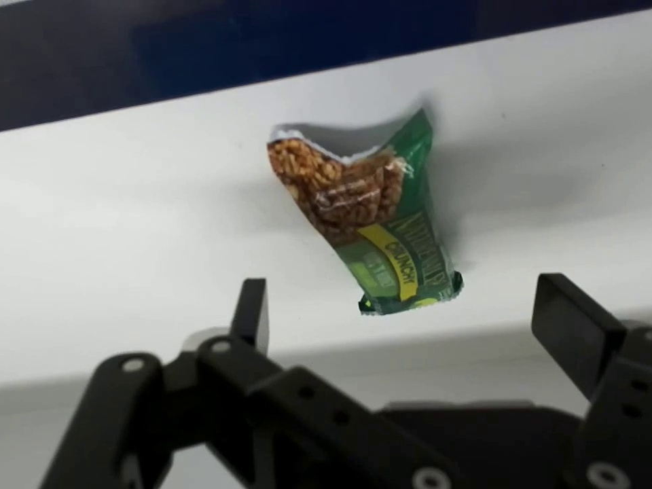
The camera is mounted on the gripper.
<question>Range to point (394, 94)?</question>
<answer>around 152 millimetres</answer>
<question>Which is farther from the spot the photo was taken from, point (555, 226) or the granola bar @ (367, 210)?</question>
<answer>point (555, 226)</answer>
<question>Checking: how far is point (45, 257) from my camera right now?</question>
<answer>around 217 millimetres</answer>
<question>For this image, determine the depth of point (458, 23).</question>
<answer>around 142 millimetres</answer>
